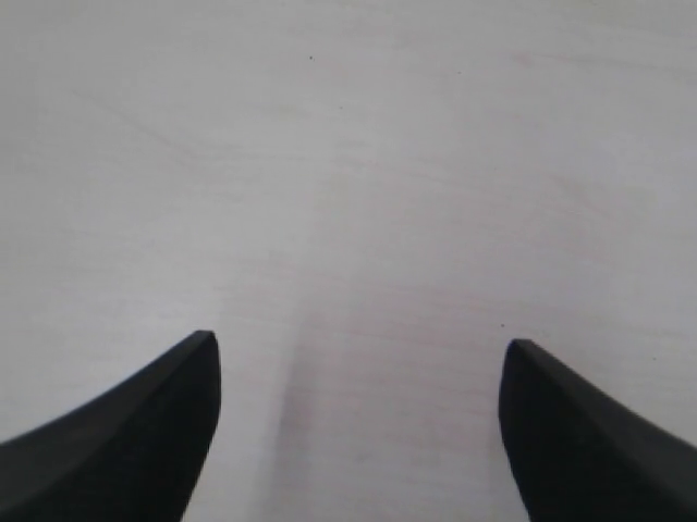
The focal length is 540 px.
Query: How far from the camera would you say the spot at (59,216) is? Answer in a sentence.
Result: Relative to the camera, the spot at (59,216) sits at a depth of 20.0 centimeters.
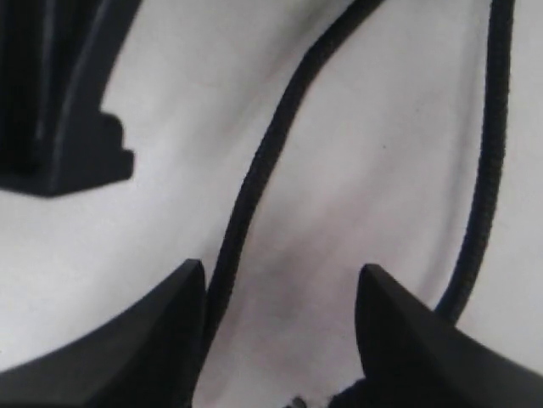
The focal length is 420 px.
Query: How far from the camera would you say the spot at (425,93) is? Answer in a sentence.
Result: Relative to the camera, the spot at (425,93) sits at a depth of 14.0 centimeters.
